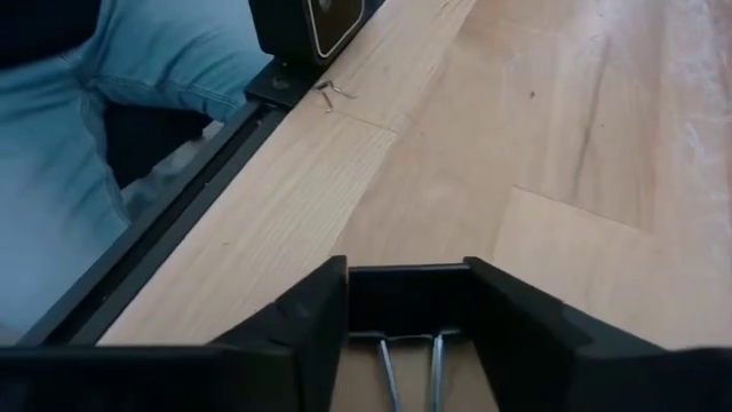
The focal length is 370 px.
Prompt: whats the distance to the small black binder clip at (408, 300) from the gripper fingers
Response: around 1.2 centimeters

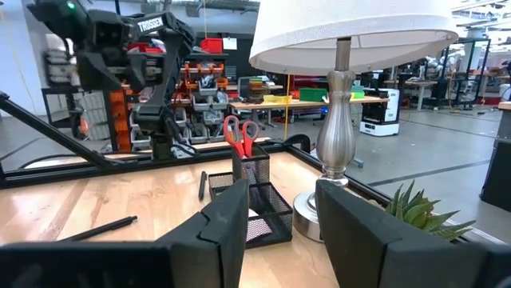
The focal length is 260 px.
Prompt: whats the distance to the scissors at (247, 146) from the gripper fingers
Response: around 41.2 centimeters

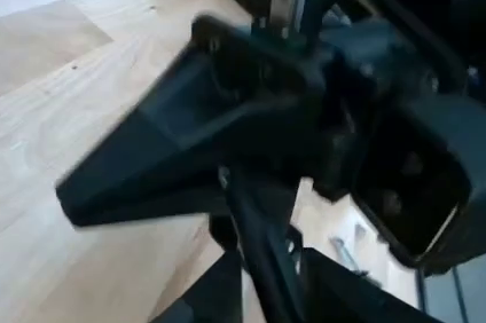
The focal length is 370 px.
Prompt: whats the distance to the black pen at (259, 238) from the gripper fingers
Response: around 1.4 centimeters

